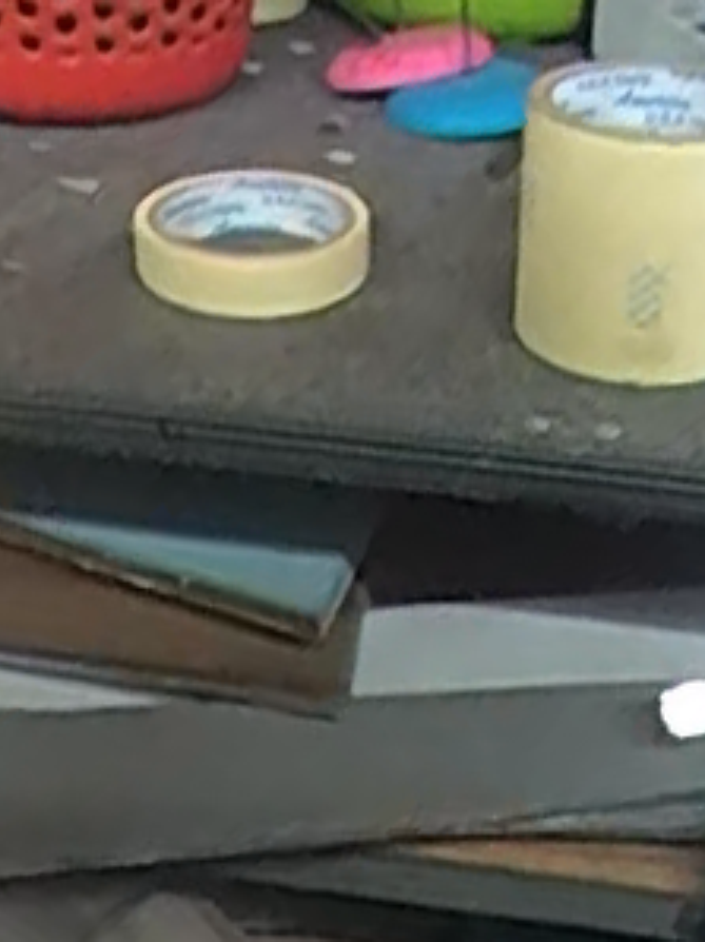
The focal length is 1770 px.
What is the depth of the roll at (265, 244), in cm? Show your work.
Endpoints: (132, 244), (371, 244)
Actual span ≈ 9.6 cm
Span in pixels = 371 - 132 = 239 px
Depth = focal length · actual span / span in pixels = 1770 · 9.6 / 239 = 71.1 cm
